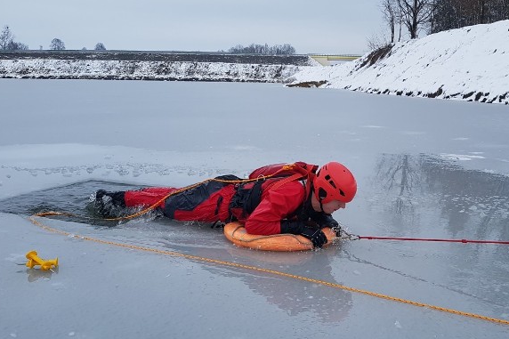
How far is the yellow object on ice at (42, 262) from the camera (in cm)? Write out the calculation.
Edge pixels: (25, 258), (58, 263)
Physical span ≈ 19.2 cm
Span in the image = √((58 − 25)² + (263 − 258)²) = 33 px
Focal length ≈ 530 px
Depth = focal length × physical span / span in the image = 530 × 19.2 / 33 = 308.4 cm
